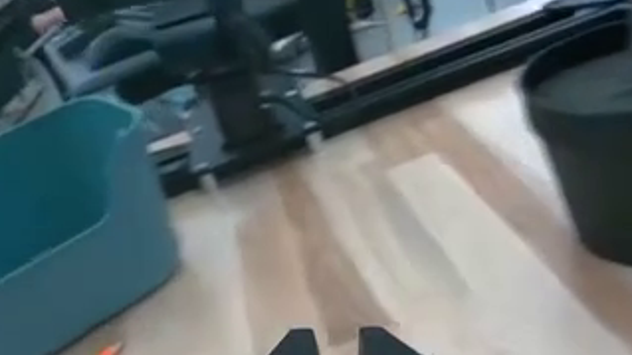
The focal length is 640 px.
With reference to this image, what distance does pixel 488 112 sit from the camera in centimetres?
57.0

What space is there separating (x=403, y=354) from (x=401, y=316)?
11.09 inches

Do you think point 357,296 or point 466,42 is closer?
point 357,296

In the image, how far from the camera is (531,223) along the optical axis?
411mm

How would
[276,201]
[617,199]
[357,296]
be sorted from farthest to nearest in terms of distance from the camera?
[276,201], [357,296], [617,199]

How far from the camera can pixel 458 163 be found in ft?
1.663

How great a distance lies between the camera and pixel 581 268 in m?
0.360

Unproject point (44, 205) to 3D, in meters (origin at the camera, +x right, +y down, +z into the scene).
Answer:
(-0.239, 0.024, 0.552)

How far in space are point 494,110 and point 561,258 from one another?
0.225 m

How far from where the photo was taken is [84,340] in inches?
17.44

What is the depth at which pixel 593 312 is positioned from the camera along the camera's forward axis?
328mm

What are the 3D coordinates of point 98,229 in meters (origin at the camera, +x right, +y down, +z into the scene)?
(-0.145, 0.034, 0.418)

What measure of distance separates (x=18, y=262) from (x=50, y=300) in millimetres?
160

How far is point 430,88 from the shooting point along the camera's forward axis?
63.6 centimetres

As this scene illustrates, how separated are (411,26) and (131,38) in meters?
0.786

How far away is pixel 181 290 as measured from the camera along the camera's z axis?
0.462m

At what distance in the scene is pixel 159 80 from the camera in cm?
88.1

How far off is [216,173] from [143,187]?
16.5cm

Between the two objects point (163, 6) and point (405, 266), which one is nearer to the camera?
point (405, 266)

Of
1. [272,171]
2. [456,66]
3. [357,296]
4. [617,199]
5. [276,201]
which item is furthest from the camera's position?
[456,66]

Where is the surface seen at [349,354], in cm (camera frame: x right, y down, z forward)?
(1.8, 9.8, 35.3)

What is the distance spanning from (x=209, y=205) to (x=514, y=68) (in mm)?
317

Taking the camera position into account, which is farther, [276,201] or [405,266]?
[276,201]
